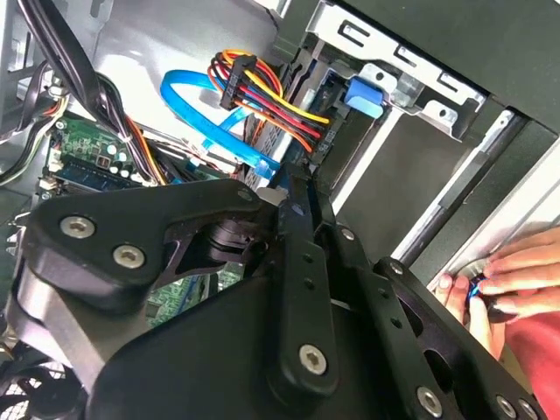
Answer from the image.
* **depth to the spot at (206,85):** 179 millimetres.
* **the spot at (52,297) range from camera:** 65 millimetres.
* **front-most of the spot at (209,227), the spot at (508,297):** The spot at (209,227).
